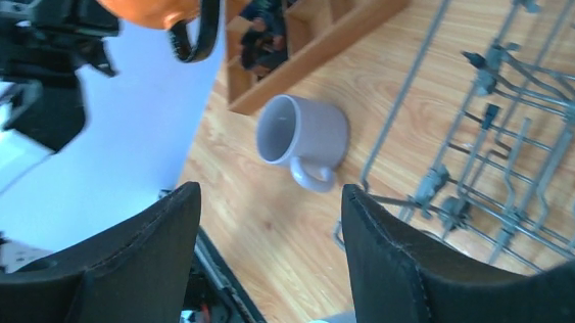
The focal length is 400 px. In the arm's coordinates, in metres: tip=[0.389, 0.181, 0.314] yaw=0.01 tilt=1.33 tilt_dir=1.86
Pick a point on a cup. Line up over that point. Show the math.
Cup: at (302, 133)
Going straight down, the gripper lands at: (537, 239)
Offset right in the image ~ -0.212 m
Offset up in the image ~ 0.135 m
Image right, in the arm's axes = (cos(yaw), sin(yaw)) = (cos(0.01), sin(0.01)) = (1.000, 0.010)
Image up, in the arm's axes = (-sin(yaw), cos(yaw)) = (-0.010, 1.000)
Move = offset right * image right + offset up * image up = -0.212 * (1.000, 0.010) + 0.135 * (-0.010, 1.000) = (-0.213, 0.133) m
New position = tip + move = (0.389, 0.181) + (-0.213, 0.133) = (0.176, 0.314) m
Length of the move = sqrt((-0.213)**2 + 0.133**2) = 0.251 m
Lined up before the move (within 0.02 m)? 0.251 >= 0.02, so no
